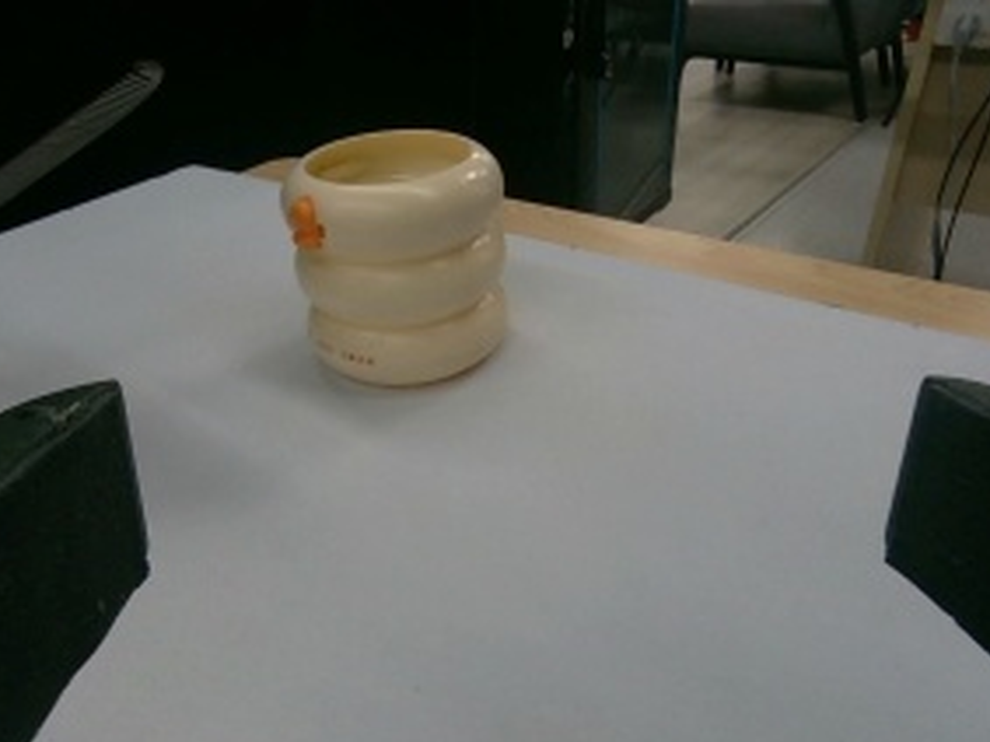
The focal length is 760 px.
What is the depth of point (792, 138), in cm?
284.7
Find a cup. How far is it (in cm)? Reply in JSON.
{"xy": [400, 260], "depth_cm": 33.2}
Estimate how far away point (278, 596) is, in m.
0.270
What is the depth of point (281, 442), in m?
0.343
